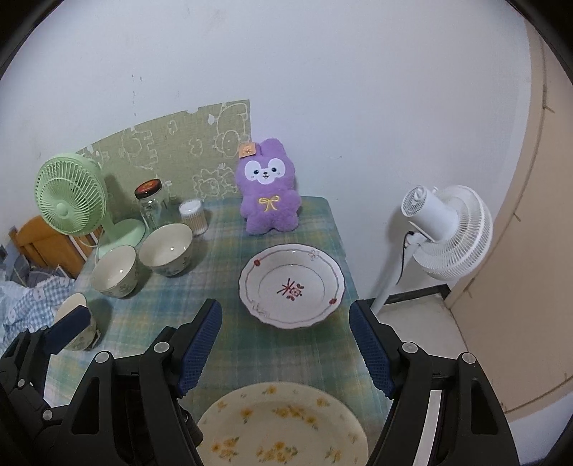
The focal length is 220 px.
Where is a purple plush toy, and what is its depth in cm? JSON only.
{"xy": [265, 175], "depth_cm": 46.0}
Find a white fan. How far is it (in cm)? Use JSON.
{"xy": [450, 243], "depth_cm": 46.4}
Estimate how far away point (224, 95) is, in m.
0.412
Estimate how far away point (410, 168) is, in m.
0.564
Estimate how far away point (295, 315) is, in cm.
34.1
